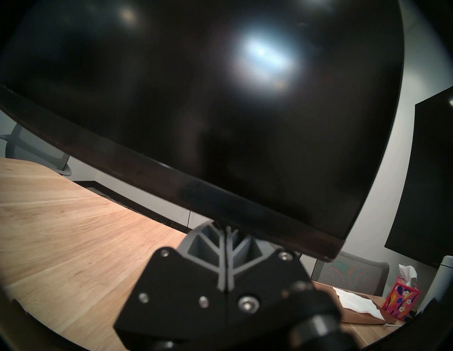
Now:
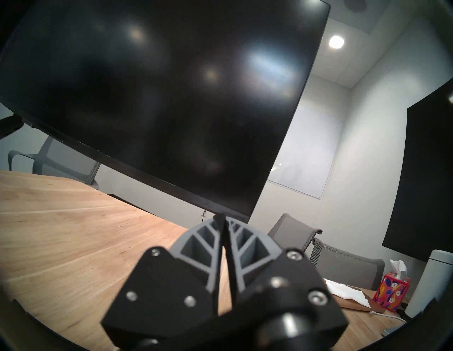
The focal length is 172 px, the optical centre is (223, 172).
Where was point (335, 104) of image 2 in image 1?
hidden
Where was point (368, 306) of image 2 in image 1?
[382, 318]
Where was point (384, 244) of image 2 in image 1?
[386, 245]
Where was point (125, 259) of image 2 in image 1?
[81, 284]
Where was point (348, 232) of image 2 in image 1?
hidden
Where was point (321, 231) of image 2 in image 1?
hidden
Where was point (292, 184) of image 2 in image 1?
hidden
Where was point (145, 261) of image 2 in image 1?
on the gripper
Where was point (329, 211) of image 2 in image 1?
hidden
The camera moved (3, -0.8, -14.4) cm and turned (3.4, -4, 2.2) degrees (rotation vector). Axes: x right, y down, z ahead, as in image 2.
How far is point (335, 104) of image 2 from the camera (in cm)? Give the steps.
Match in image 1: hidden, so can't triangulate
Depth ≈ 254.8 cm
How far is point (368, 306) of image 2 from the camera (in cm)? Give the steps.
Match in image 1: (382, 318)
Lens distortion: too large to triangulate
Depth ≈ 42.2 cm
